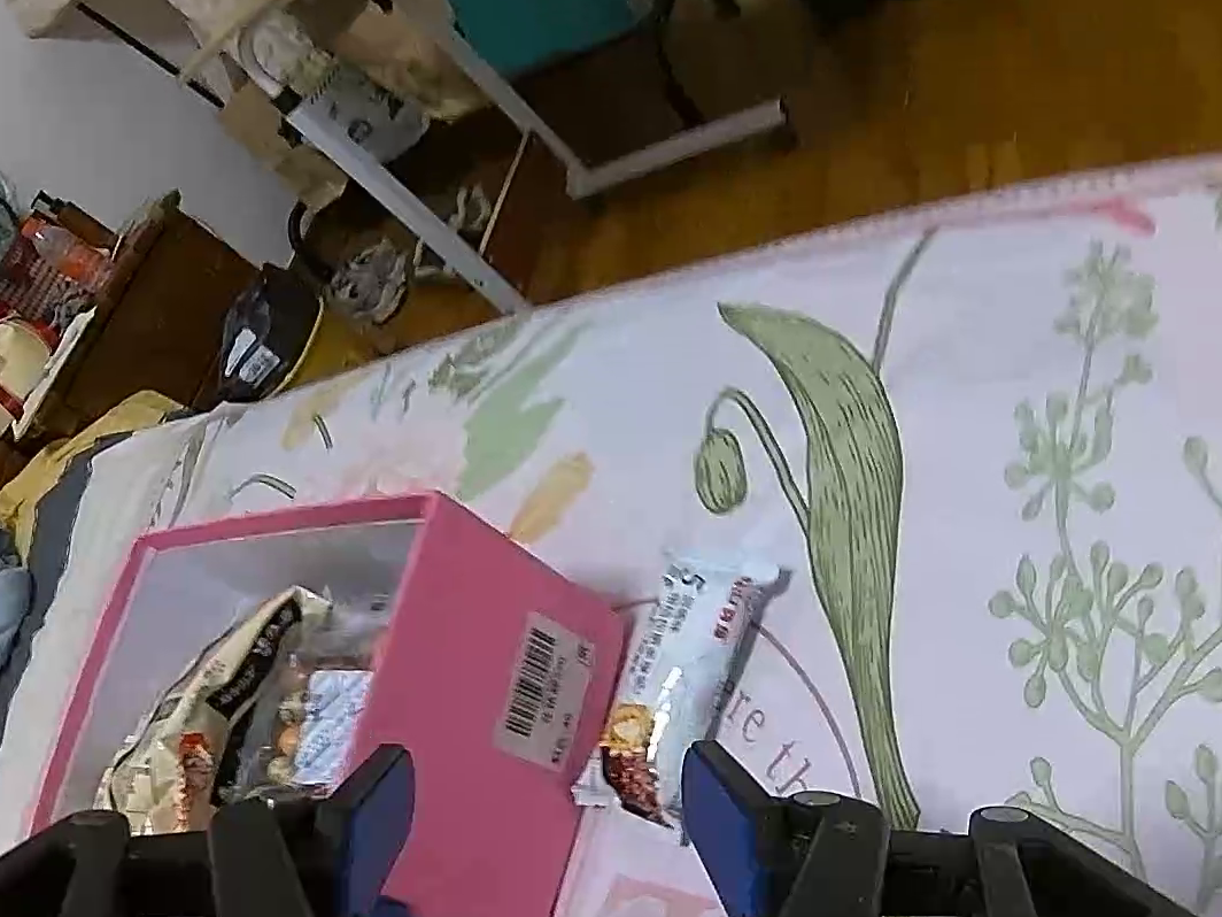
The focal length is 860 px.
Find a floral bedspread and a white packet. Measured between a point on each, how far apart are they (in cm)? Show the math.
Floral bedspread: pixel (1105, 476), depth ~ 22.4 cm
White packet: pixel (671, 694), depth ~ 27.8 cm
Difference in the image plane ~ 15.0 cm
Depth difference = 27.8 - 22.4 = 5.4 cm
Distance = sqrt(difference in the image plane**2 + depth difference**2) = sqrt(15.0**2 + 5.4**2) = 15.9 cm
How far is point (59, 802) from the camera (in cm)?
41.9
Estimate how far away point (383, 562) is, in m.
0.348
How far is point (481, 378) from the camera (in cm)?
48.3
